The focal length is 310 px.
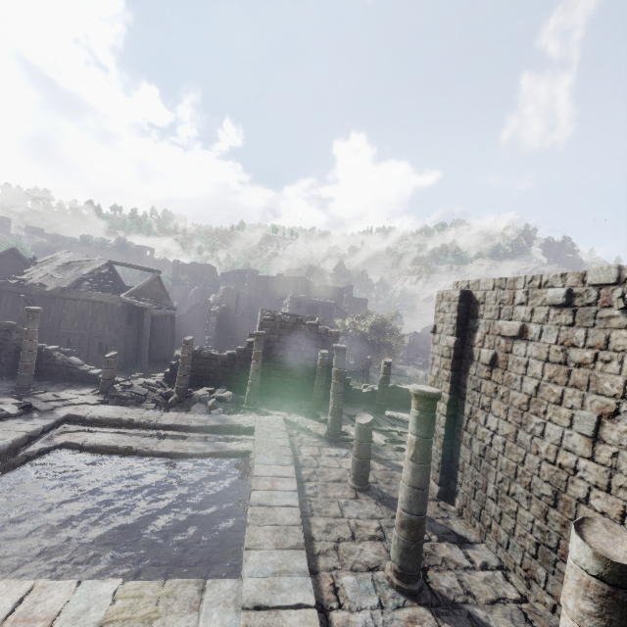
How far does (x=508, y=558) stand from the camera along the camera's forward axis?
7.30 metres

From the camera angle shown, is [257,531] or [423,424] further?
[257,531]

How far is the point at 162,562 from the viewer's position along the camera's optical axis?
21.0 feet

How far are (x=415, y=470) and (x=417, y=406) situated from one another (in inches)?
49.9

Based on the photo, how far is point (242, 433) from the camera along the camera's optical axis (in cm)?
1295

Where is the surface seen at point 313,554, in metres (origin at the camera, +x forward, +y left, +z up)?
(6.80, -0.01, -5.21)

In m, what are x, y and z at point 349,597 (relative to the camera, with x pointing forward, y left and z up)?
(5.87, -0.67, -5.31)

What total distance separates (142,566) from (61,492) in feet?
12.1

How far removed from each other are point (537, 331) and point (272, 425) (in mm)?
9858

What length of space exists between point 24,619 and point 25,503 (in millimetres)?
4289

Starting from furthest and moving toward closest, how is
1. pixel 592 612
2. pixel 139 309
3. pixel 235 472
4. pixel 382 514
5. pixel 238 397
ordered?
pixel 139 309
pixel 238 397
pixel 235 472
pixel 382 514
pixel 592 612

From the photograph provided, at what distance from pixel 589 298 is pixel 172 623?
9209 millimetres

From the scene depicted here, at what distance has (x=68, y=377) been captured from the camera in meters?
17.0

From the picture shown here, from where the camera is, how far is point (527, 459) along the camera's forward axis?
713cm

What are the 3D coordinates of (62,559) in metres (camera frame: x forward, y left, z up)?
(6.16, 4.93, -4.84)

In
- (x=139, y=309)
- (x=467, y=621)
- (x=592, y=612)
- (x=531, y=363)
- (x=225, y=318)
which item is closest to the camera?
(x=592, y=612)

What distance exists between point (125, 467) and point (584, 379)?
1227cm

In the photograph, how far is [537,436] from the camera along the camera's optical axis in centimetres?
697

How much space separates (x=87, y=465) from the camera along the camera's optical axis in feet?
31.4

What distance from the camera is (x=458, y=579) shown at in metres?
6.71

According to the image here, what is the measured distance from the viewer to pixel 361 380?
35969 millimetres

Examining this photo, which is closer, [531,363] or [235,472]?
[531,363]

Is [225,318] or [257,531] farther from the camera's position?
[225,318]
